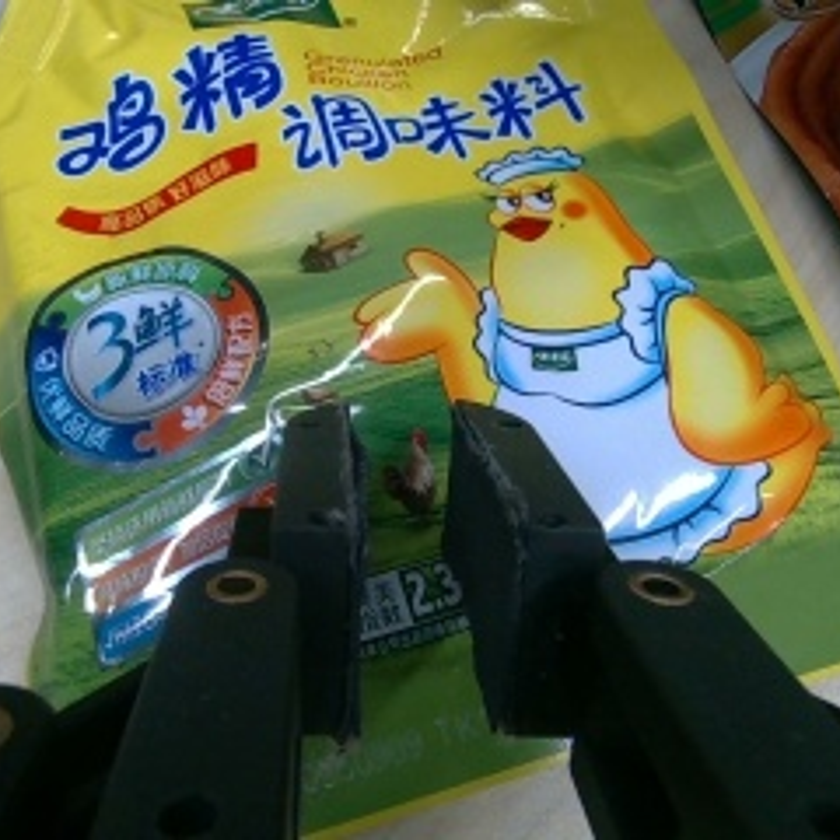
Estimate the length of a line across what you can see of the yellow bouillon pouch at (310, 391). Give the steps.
Actual span ≈ 14.1 cm
Opposite edges: (0, 444), (804, 309)
Apparent span = √((804 − 0)² + (444 − 309)²) = 815 px
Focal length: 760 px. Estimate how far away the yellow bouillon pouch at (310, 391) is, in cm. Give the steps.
Depth = focal length × actual span ÷ apparent span = 760 × 14.1 ÷ 815 = 13.1 cm
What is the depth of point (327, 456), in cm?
8.6
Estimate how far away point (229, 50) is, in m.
0.153
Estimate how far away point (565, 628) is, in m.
0.073
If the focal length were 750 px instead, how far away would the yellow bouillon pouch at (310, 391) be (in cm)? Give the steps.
Depth = focal length × actual span ÷ apparent span = 750 × 14.1 ÷ 815 = 13.0 cm
